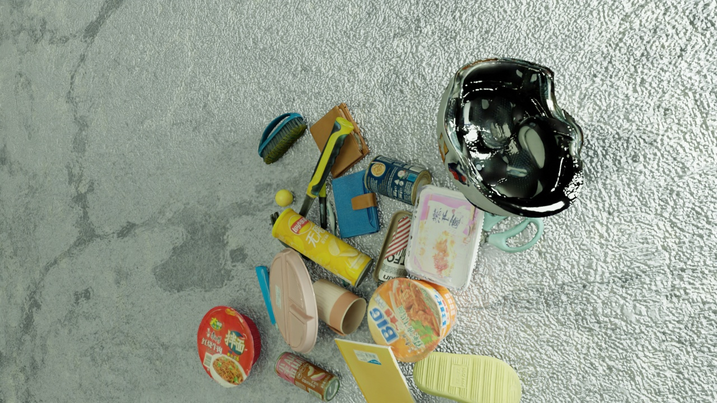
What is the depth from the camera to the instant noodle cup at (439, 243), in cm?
94.2
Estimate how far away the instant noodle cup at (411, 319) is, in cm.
96.0
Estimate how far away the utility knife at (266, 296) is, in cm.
122.1
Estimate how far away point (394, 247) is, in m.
0.98
